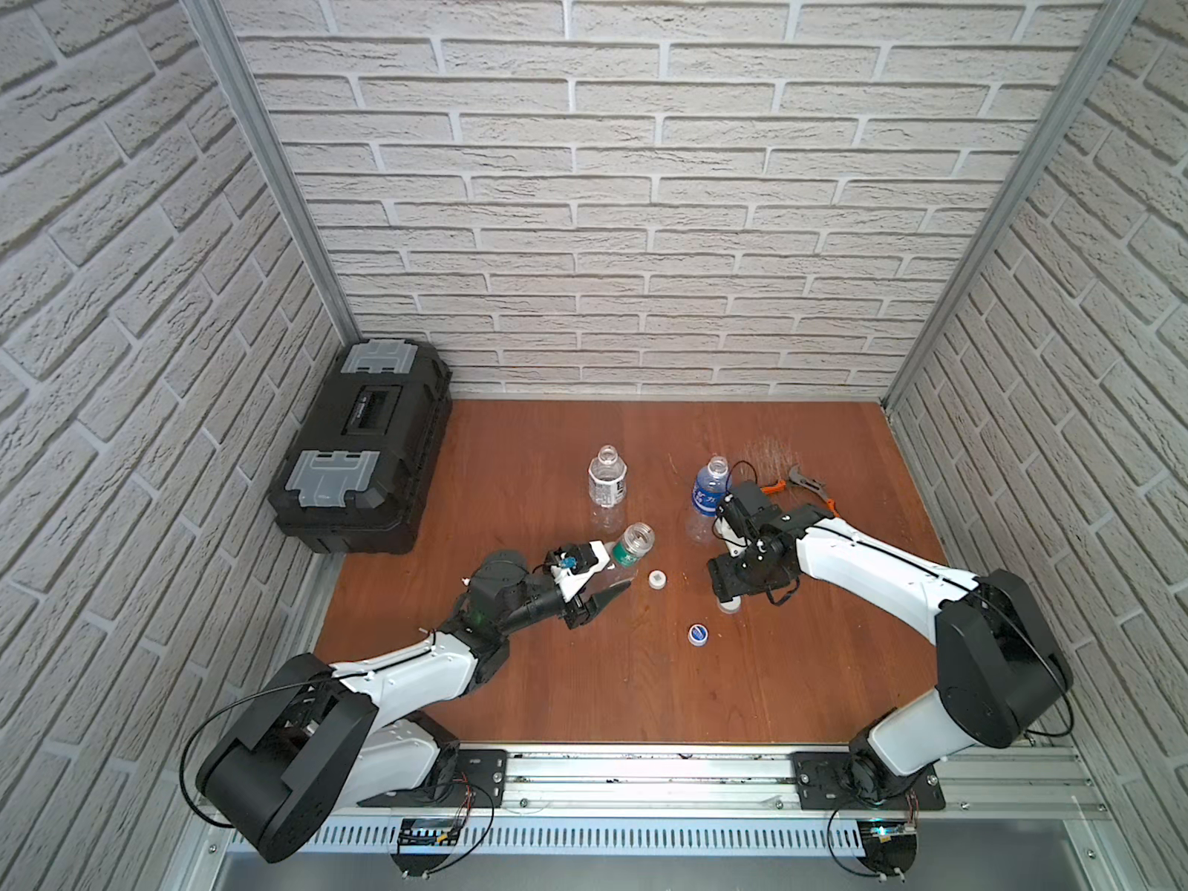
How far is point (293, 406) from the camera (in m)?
0.944
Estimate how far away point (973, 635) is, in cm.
44.5
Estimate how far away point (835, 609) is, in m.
0.922
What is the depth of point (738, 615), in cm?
91.4
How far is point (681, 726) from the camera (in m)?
0.807
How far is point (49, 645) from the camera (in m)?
0.532
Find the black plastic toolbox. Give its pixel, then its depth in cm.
(356, 474), 86.9 cm
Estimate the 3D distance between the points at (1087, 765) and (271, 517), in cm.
128.5
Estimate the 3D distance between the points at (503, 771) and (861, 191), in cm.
106.6
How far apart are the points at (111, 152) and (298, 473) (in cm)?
46.1
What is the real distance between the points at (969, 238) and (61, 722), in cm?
143.1
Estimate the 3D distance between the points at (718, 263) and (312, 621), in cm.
96.9
